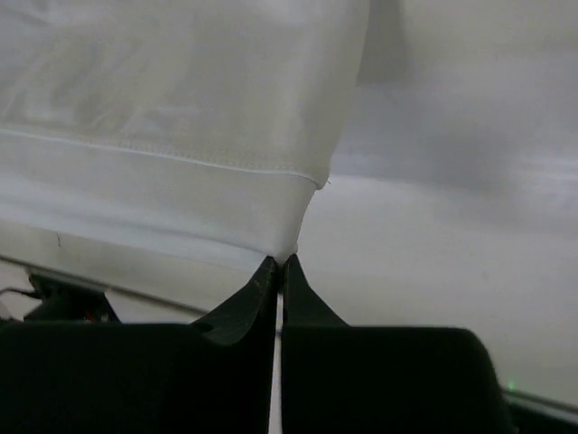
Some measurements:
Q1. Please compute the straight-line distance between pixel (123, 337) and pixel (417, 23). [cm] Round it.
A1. Just about 21 centimeters.

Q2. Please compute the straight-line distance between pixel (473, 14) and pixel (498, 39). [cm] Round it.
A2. Just about 2 centimeters.

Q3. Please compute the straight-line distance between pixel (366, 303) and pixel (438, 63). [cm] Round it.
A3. Just about 20 centimeters.

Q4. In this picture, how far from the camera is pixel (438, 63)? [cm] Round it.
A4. 19 centimeters.

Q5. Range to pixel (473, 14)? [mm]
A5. It's roughly 177 millimeters from the lens.

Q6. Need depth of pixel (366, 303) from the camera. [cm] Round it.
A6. Estimated at 32 centimeters.

